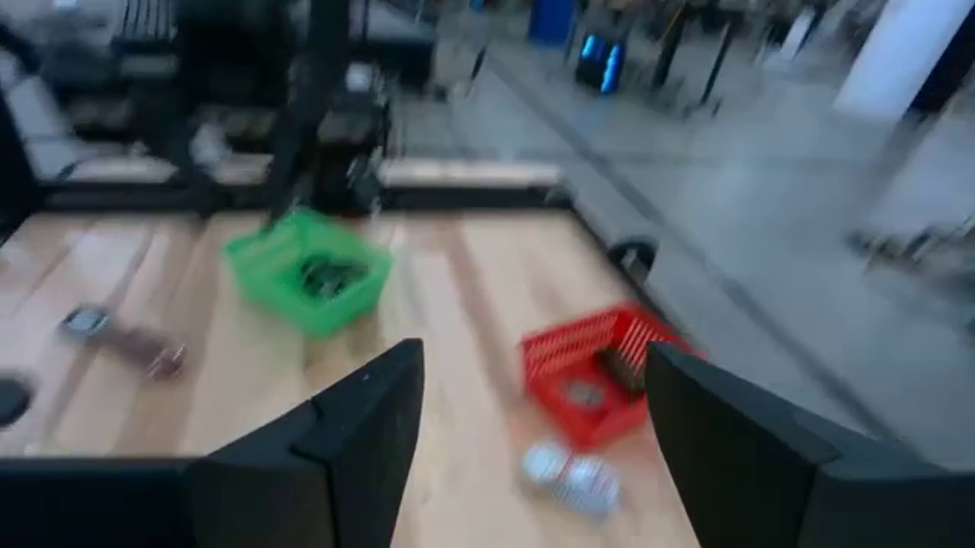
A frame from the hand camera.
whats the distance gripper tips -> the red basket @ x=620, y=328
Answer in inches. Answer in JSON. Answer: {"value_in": 17.7}
